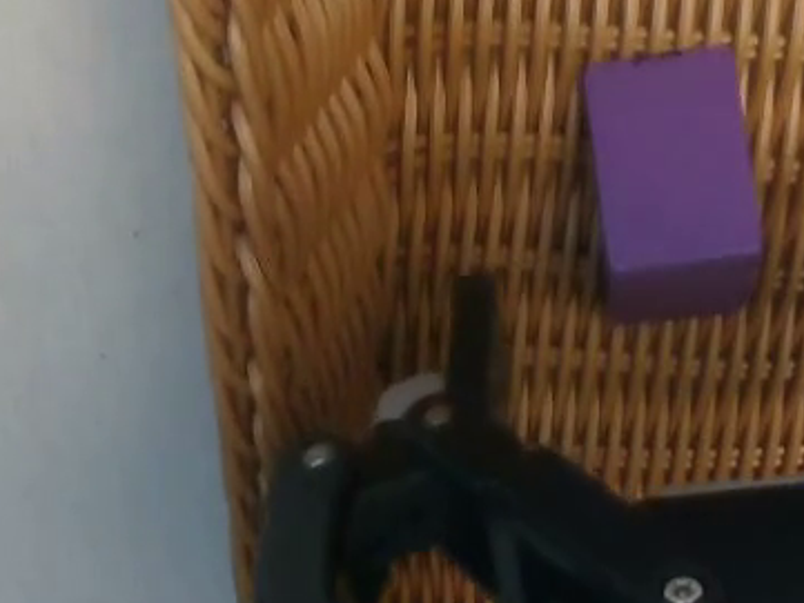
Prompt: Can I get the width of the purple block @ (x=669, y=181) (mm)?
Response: 30 millimetres

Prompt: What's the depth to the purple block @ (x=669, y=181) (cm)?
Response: 25.9 centimetres

